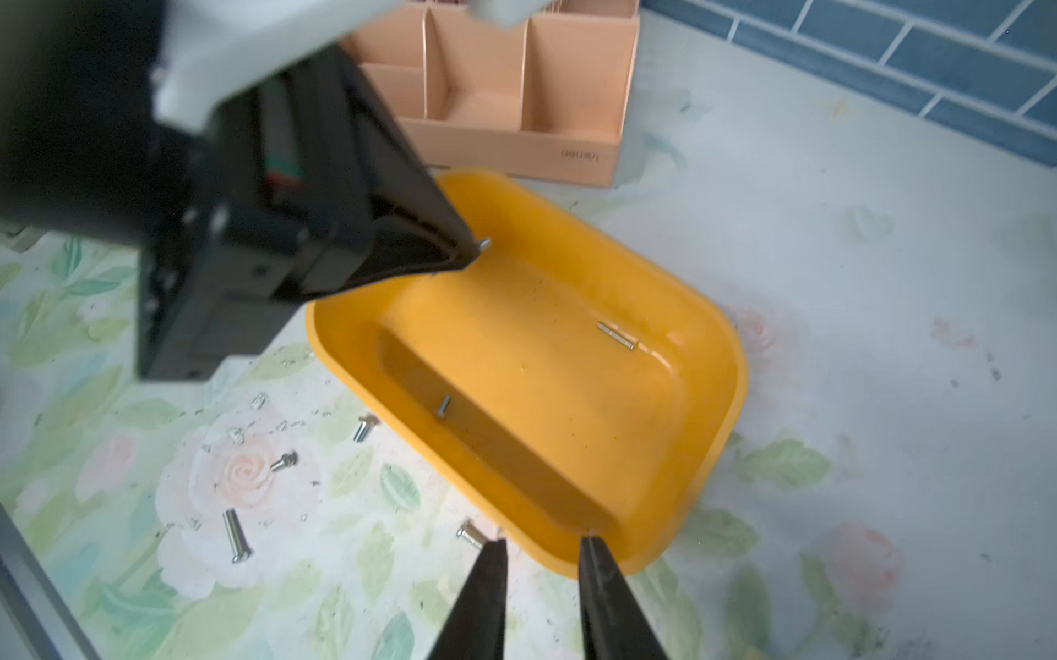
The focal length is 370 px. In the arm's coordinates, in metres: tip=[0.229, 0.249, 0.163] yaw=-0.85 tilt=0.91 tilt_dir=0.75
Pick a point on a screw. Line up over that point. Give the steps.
Screw: pixel (233, 526)
Going straight down, the gripper lands at: (542, 544)
Gap right in the picture ≈ -0.201 m
Gap up in the picture ≈ 0.006 m
Picture right, in the arm's axes = (cos(yaw), sin(yaw)) = (cos(-0.85), sin(-0.85)) = (0.660, -0.751)
Picture up, in the arm's axes = (-sin(yaw), cos(yaw)) = (0.751, 0.660)
Move = gap right · picture right + gap up · picture up = -0.201 · (0.660, -0.751) + 0.006 · (0.751, 0.660) = (-0.128, 0.155) m
Goal = tip + move = (0.229, 0.249) + (-0.128, 0.155) = (0.101, 0.404) m
Length of the move = √((-0.128)² + 0.155²) = 0.201 m
Lined up to begin with (within 0.02 m)? 0.201 ≥ 0.02, so no
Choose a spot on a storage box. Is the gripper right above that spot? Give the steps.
Storage box: pixel (526, 92)
Going straight down, the gripper lands at: (542, 544)
Gap right in the picture ≈ -0.015 m
Gap up in the picture ≈ 0.323 m
Picture right, in the arm's axes = (cos(yaw), sin(yaw)) = (cos(-0.85), sin(-0.85)) = (0.660, -0.751)
Picture up, in the arm's axes = (-sin(yaw), cos(yaw)) = (0.751, 0.660)
Move = gap right · picture right + gap up · picture up = -0.015 · (0.660, -0.751) + 0.323 · (0.751, 0.660) = (0.233, 0.224) m
Goal = tip + move = (0.229, 0.249) + (0.233, 0.224) = (0.462, 0.473) m
Length of the move = √(0.233² + 0.224²) = 0.323 m
Lined up (within 0.02 m)? 0.323 ≥ 0.02, so no
